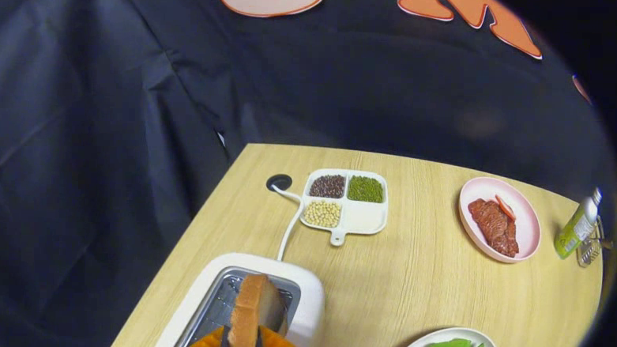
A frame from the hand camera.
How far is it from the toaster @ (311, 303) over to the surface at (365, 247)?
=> roughly 24.1 centimetres
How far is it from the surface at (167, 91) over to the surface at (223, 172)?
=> roughly 41.5 centimetres
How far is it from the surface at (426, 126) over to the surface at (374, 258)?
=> roughly 41.7 centimetres
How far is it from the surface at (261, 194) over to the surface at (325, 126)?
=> roughly 35.1 centimetres
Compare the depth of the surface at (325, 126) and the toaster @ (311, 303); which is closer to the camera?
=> the toaster @ (311, 303)
